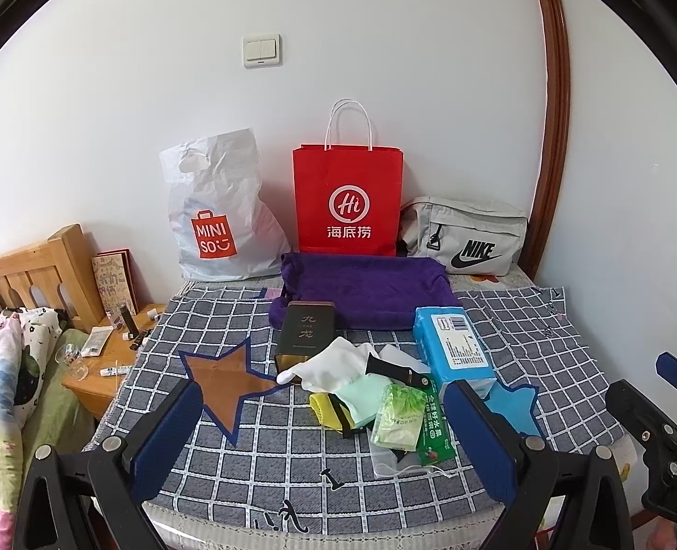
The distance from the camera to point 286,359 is 0.372 meters.
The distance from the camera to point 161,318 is 0.490 meters.
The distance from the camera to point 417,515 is 0.227 meters.
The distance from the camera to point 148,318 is 0.748 meters.
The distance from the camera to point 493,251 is 0.645 meters.
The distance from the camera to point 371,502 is 0.247 meters.
